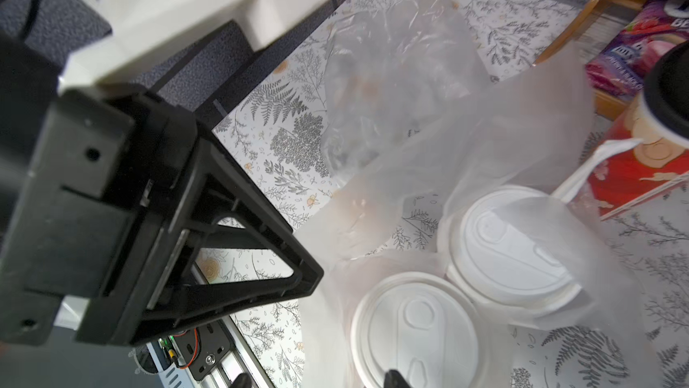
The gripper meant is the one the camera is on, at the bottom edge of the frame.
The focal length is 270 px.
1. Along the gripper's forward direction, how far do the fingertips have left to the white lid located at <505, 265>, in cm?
9.2cm forward.
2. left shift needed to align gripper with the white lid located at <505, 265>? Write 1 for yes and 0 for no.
0
